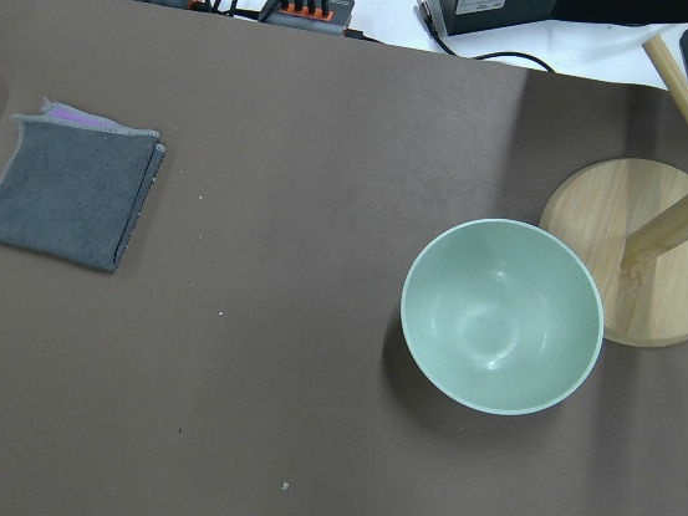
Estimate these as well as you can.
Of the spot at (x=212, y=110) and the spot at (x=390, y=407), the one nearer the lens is the spot at (x=390, y=407).
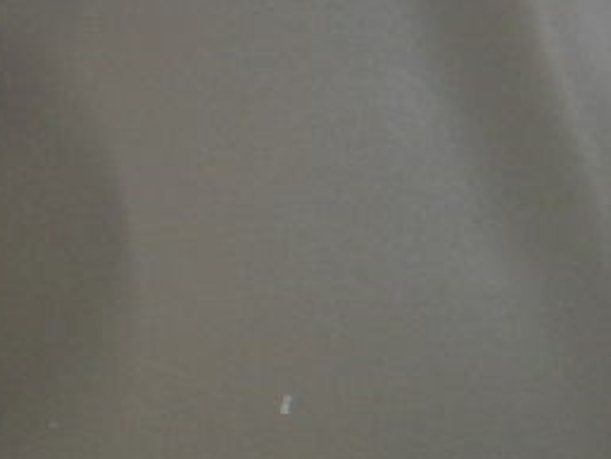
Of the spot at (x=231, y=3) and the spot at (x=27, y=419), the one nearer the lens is the spot at (x=27, y=419).
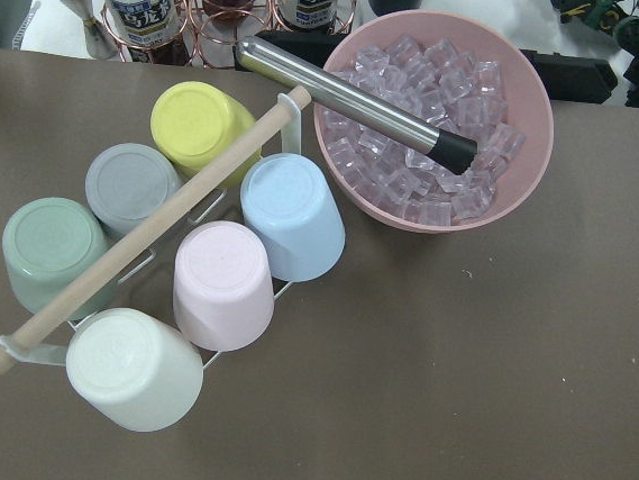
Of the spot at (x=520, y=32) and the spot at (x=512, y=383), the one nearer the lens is the spot at (x=512, y=383).
